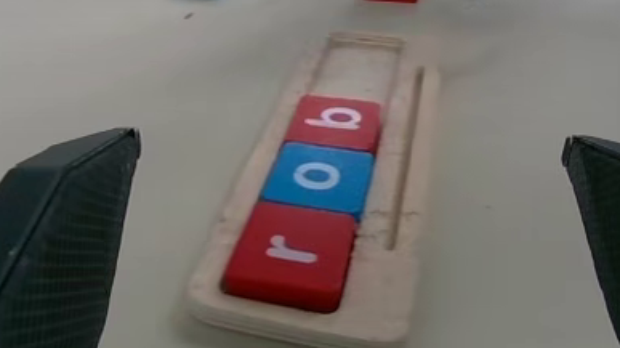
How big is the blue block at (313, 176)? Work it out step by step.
Physical span ≈ 3.2 cm
Endpoints: (274, 168), (367, 187)
Apparent span = √((367 − 274)² + (187 − 168)²) = 95 px
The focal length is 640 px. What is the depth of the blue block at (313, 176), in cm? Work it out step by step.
Distance = focal length × physical span / apparent span = 640 × 3.2 / 95 = 21.6 cm
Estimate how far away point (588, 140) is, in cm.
9.8
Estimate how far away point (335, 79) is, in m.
0.283
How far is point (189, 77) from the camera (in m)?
0.291
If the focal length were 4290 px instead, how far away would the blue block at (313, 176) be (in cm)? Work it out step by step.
Distance = focal length × physical span / apparent span = 4290 × 3.2 / 95 = 144.5 cm
